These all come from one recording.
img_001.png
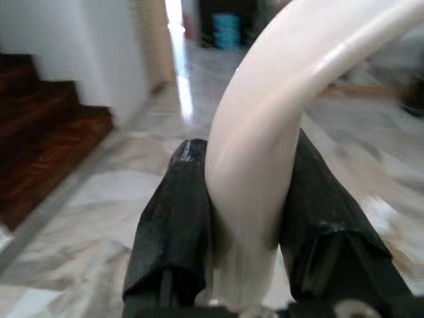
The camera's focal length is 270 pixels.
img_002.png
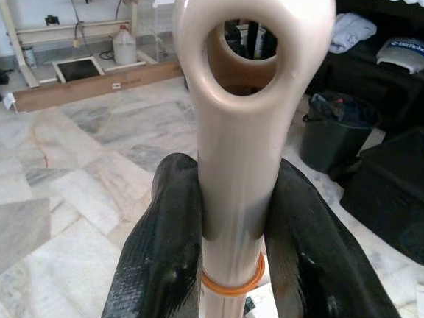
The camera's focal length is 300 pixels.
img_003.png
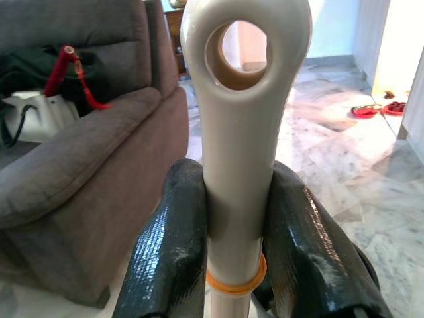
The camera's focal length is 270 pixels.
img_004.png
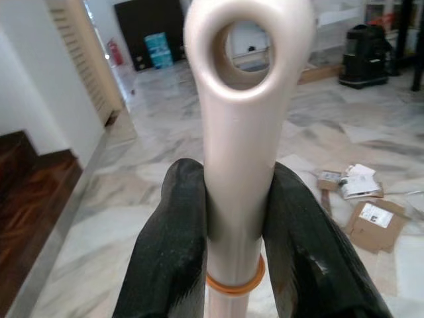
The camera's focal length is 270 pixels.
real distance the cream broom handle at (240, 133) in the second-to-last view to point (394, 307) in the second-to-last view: 38 in.
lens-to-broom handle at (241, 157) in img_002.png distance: 3 in.
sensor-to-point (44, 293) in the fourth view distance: 40 in.
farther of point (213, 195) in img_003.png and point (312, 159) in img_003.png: Point (312, 159) in img_003.png.
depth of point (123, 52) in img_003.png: 39 in.
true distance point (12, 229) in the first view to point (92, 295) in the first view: 16 in.
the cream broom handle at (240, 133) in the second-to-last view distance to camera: 3 in.
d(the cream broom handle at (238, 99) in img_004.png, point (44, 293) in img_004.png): 50 in.
